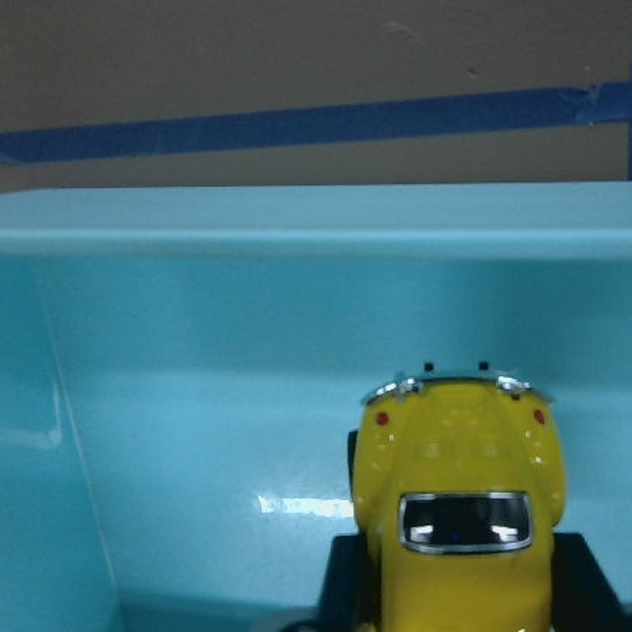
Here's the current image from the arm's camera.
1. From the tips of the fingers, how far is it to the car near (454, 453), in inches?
1.4
